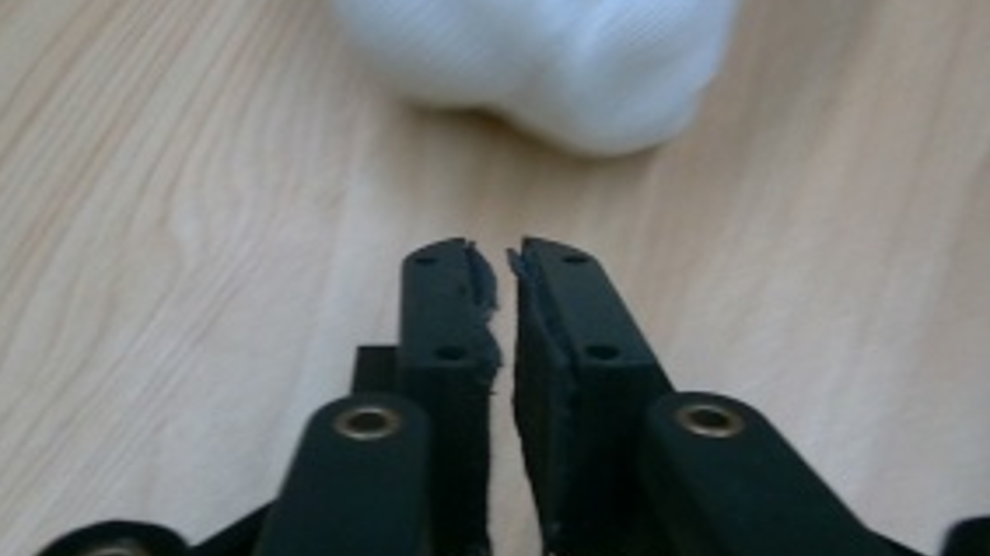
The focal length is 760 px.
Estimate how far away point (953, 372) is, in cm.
14.1
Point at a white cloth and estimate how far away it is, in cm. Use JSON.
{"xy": [543, 15], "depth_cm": 13.5}
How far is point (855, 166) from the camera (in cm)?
16.3
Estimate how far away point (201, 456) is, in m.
0.143
